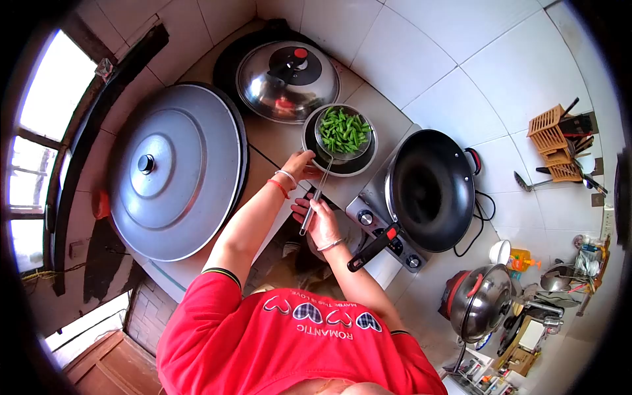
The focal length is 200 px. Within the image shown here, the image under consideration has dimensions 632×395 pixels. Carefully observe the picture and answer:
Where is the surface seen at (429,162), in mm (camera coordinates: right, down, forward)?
(351, -116, 586)

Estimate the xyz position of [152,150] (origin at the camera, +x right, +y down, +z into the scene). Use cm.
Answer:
(-45.9, -13.2, 39.4)

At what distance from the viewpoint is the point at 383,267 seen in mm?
738

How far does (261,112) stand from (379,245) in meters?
0.510

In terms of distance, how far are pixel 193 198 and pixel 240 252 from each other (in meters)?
0.218

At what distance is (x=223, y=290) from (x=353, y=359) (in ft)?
0.673

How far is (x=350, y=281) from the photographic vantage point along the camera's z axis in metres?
0.424

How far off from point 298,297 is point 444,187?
559 mm

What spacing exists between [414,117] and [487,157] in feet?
1.004

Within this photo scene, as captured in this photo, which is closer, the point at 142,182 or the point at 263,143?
the point at 142,182

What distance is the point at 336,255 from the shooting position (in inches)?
17.39

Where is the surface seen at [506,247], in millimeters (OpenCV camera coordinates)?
(993, 263, 723)

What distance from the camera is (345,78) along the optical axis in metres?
0.638

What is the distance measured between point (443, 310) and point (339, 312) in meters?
0.654

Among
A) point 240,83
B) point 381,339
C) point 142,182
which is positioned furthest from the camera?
point 240,83

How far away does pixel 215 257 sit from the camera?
0.304 metres

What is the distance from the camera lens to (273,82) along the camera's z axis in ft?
1.714

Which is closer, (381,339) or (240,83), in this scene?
(381,339)

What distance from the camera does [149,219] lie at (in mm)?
413

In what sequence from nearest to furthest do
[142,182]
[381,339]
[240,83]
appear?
[381,339] < [142,182] < [240,83]

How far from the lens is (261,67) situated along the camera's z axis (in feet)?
1.629

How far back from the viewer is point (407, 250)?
0.572 metres
